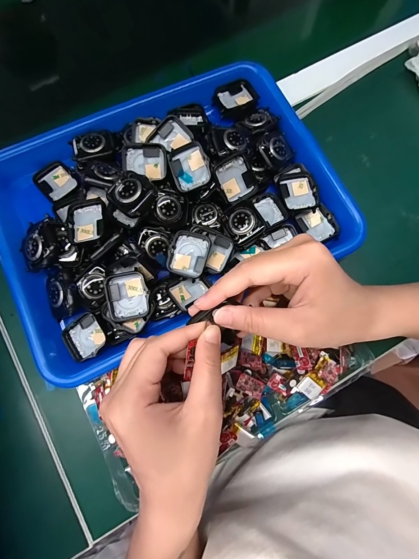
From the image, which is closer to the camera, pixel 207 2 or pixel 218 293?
pixel 218 293

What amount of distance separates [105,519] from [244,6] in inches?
82.19

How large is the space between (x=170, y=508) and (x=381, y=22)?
4.638 feet

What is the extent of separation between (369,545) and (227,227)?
0.25 metres

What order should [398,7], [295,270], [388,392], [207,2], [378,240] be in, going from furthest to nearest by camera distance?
[207,2] > [398,7] > [388,392] > [378,240] > [295,270]

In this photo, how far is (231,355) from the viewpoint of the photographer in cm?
20.7

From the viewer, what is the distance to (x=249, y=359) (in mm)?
250

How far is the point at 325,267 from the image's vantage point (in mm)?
169

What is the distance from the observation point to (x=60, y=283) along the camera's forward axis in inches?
9.69

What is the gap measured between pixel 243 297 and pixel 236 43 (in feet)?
6.55

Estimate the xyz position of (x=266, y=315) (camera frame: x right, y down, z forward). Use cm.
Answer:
(3.7, 2.3, 17.9)

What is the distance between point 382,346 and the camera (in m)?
0.27

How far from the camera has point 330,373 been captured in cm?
25.6

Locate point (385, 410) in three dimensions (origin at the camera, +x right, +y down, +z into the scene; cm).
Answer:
(26.0, 19.3, 40.6)

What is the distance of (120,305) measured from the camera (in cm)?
24.9

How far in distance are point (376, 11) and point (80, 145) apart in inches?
47.59

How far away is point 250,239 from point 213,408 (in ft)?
0.50

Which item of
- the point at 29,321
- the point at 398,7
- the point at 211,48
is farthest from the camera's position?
the point at 211,48

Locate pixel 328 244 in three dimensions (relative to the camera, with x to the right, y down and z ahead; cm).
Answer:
(12.1, -3.6, 28.0)

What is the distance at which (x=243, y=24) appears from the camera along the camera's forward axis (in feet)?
5.07

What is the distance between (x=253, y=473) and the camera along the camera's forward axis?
29.4cm

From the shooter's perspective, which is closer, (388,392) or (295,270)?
(295,270)

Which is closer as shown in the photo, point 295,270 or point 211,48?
point 295,270
